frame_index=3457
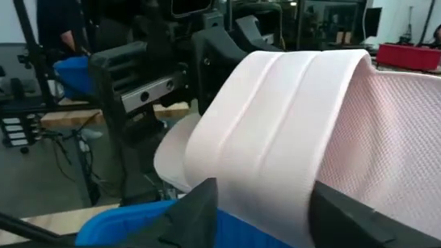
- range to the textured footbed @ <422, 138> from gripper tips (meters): 0.075
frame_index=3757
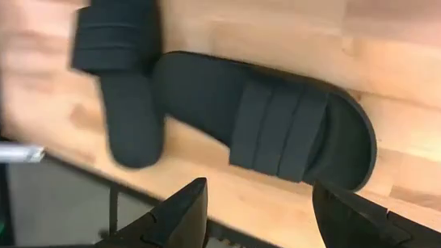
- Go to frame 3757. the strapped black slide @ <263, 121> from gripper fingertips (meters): 0.117
